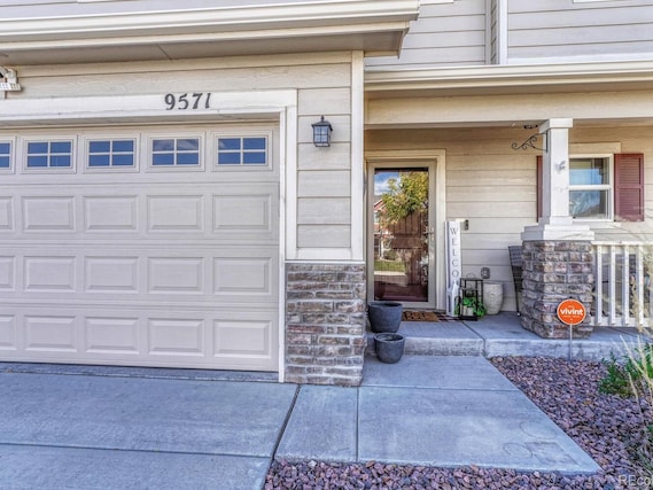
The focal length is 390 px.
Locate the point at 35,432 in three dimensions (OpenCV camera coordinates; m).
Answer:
(-1.81, 1.16, 2.40)

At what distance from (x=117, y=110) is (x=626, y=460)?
169 inches

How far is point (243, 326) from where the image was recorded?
338cm

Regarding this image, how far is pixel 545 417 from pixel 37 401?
359 centimetres

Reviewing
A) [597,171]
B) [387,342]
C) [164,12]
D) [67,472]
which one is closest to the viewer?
[67,472]

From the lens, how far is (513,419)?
2558 mm

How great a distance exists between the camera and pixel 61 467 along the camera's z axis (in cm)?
205

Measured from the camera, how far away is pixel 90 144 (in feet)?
11.6

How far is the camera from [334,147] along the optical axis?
3.14 m

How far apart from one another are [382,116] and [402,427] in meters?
3.02

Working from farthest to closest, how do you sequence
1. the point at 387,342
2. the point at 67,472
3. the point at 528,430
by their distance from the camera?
the point at 387,342
the point at 528,430
the point at 67,472

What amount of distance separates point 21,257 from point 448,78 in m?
4.36

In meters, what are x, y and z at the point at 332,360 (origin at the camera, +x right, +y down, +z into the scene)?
(0.05, 0.94, 3.13)

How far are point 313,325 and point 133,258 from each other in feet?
5.73

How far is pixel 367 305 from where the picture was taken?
13.9ft

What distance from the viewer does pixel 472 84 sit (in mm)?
3805

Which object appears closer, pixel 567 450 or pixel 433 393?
pixel 567 450

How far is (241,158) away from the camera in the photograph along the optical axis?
340cm

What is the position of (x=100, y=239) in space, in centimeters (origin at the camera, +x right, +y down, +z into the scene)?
(-205, -5, 350)

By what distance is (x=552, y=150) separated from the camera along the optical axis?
3940 mm

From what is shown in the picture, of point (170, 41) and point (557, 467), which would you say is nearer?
point (557, 467)

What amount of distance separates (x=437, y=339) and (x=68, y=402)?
314 centimetres

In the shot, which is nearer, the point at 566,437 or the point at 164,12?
the point at 566,437
